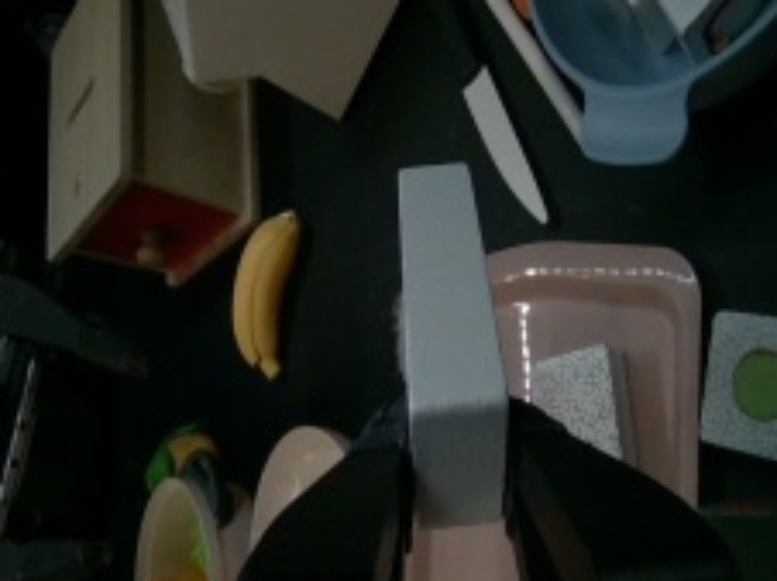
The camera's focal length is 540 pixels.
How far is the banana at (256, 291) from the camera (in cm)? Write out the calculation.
Physical size ≈ 3.2 cm
Edge pixels: (236, 288), (280, 295)
Size in the image = √((280 - 236)² + (295 - 288)²) = 45 px
Depth = focal length × physical size / size in the image = 540 × 3.2 / 45 = 38.4 cm
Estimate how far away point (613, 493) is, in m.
0.089
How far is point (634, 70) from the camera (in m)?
0.226
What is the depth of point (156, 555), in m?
0.435
